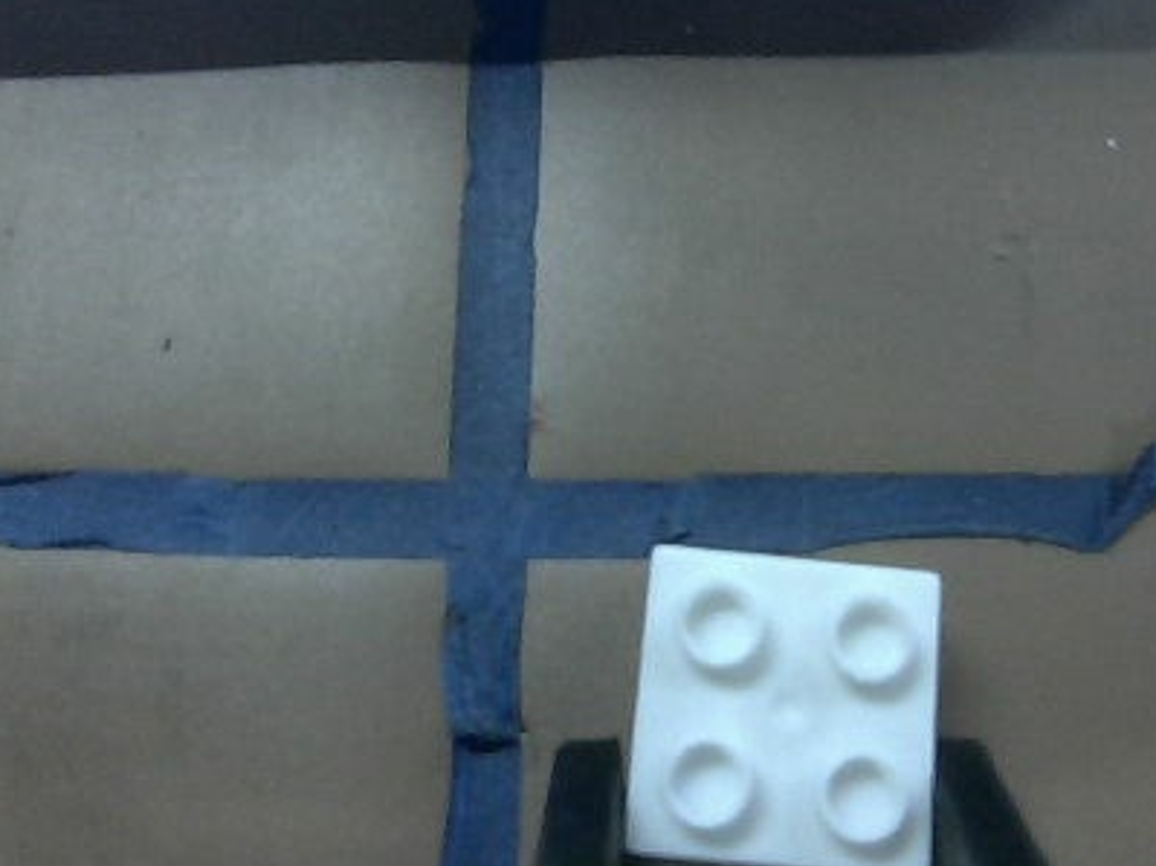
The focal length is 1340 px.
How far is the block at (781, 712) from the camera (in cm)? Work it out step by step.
Actual size ≈ 3.2 cm
Edge pixels: (639, 699), (933, 727)
Apparent size = √((933 - 639)² + (727 - 699)²) = 295 px
Distance = focal length × actual size / apparent size = 1340 × 3.2 / 295 = 14.5 cm
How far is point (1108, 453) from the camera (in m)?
0.172
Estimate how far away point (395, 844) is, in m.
0.158
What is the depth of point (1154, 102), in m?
0.185
